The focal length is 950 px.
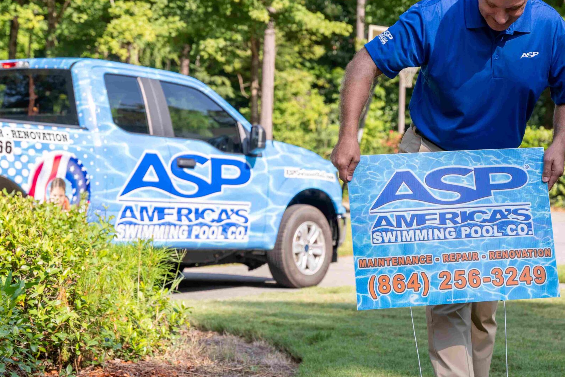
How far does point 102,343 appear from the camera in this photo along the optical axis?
524 centimetres

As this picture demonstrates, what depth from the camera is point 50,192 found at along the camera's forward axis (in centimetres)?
739

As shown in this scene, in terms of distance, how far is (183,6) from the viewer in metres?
22.0

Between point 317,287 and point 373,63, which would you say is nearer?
point 373,63

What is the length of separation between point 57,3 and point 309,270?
13.5 m

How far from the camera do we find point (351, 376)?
5191 millimetres

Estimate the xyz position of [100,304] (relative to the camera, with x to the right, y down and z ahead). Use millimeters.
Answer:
(-993, 636, 5294)

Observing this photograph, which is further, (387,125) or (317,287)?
(387,125)

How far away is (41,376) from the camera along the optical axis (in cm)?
492

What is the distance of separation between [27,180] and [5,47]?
2395 centimetres

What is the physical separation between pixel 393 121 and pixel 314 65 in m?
3.87

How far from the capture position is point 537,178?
4.00 meters

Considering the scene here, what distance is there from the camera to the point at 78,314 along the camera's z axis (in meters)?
5.02

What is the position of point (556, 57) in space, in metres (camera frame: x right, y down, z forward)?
(1.20, -0.57, 4.07)

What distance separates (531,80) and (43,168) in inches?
174

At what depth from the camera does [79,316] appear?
5072mm

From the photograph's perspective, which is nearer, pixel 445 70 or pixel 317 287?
pixel 445 70

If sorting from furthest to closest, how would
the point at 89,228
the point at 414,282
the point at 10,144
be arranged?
the point at 10,144, the point at 89,228, the point at 414,282

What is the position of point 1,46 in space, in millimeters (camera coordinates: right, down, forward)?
(-8467, -4296, 29188)

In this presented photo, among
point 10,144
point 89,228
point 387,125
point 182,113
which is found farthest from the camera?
point 387,125

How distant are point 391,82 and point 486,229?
1158 inches

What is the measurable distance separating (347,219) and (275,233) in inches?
99.9

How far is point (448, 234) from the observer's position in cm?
398
